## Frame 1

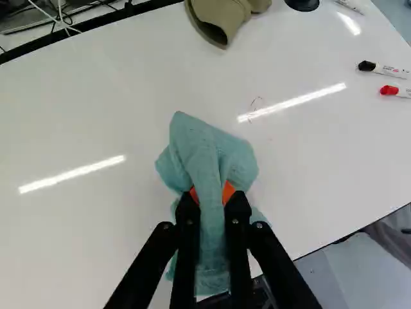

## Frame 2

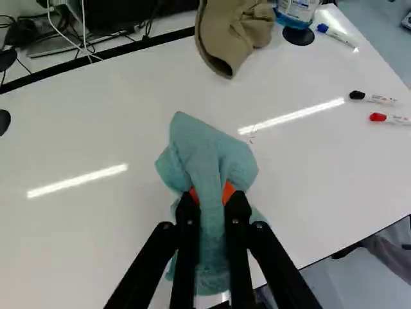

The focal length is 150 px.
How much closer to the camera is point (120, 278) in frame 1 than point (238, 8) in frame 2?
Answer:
0.17 meters
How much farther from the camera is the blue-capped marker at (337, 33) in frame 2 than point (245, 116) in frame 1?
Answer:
0.11 meters
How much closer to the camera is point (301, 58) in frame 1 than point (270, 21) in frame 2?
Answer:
0.05 meters
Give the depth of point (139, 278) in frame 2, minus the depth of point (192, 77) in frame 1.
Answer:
-0.23 meters
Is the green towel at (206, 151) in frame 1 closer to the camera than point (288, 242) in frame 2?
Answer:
yes
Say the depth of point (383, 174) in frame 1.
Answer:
0.27 meters
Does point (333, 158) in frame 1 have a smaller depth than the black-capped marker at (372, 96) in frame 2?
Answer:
yes
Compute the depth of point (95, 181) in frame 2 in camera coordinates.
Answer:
0.31 meters
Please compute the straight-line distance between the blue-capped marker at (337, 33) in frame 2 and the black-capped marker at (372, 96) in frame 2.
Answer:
0.21 meters
